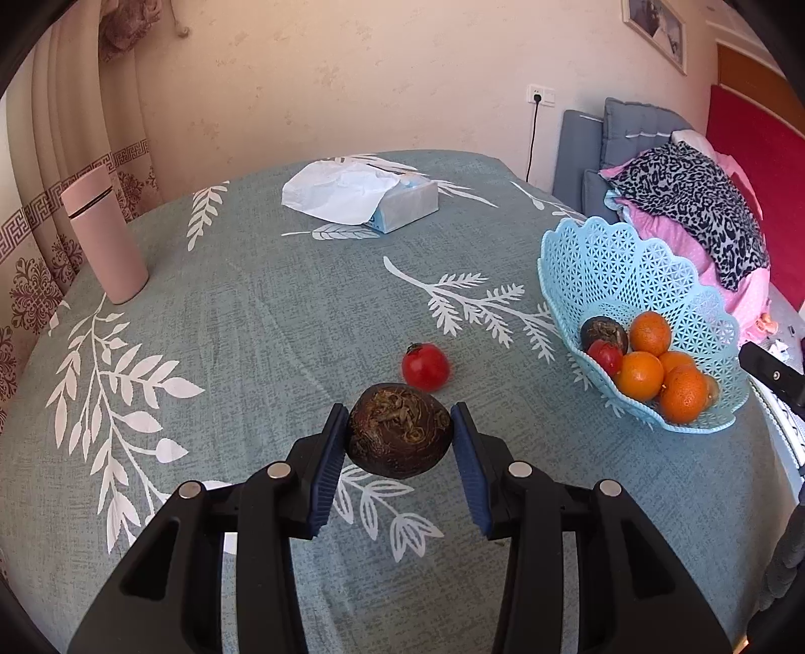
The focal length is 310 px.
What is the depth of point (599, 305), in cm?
24.1
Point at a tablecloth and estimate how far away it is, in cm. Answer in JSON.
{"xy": [241, 322], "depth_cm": 23.3}
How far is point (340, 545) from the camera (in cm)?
12.6
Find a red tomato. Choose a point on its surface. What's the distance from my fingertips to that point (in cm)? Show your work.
Where the fingertips would meet: pixel (398, 413), depth ≈ 13.1 cm
Red tomato: pixel (425, 365), depth ≈ 18.0 cm
Forward = object depth − fingertip depth = 18.0 − 13.1 = 4.9 cm
Right of the fingertips ≈ 1.6 cm
Down from the fingertips ≈ -1.5 cm
Total distance = √(forward² + right² + down²) = √(4.9² + 1.6² + (-1.5)²) = 5.4 cm
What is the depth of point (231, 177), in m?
0.832
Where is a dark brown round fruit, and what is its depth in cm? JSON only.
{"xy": [399, 429], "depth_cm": 10.3}
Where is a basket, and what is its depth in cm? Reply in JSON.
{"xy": [624, 262], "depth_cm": 24.4}
